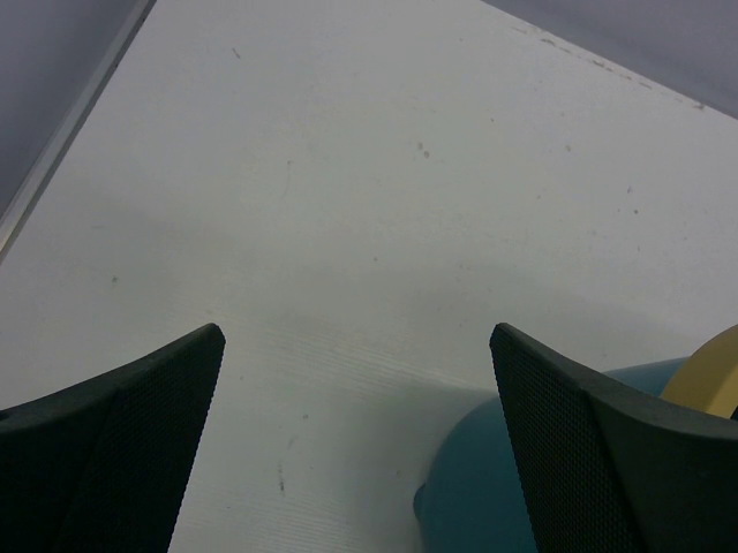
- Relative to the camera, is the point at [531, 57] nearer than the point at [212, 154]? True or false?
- False.
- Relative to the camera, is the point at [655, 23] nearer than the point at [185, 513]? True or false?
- False.
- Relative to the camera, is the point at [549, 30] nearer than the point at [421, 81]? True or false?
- False.
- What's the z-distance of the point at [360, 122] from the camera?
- 461 mm.
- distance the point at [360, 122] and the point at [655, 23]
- 410 mm.
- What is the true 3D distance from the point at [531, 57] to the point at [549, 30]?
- 62 mm.
